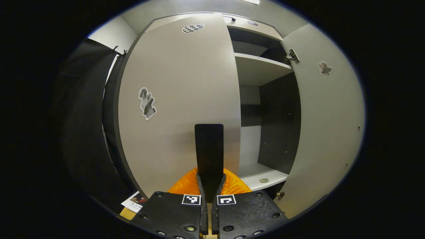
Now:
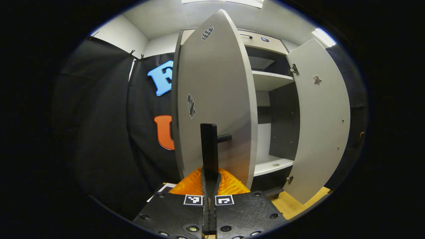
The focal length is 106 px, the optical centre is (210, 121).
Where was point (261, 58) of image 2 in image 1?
[251, 44]
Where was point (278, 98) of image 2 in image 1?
[269, 96]
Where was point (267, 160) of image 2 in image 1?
[254, 172]
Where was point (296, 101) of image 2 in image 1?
[294, 98]
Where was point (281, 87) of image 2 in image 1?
[274, 81]
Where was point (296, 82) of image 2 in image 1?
[295, 73]
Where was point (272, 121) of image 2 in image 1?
[262, 123]
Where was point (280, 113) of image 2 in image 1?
[272, 113]
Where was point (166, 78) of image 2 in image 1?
hidden
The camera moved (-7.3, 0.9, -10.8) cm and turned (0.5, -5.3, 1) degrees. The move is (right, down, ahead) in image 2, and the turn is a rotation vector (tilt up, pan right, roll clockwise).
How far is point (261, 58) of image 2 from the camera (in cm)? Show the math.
Match in image 1: (251, 44)
Lens distortion: too large to triangulate
Estimated depth ≈ 40.4 cm
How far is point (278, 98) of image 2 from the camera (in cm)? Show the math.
Match in image 1: (269, 96)
Lens distortion: too large to triangulate
Estimated depth ≈ 47.1 cm
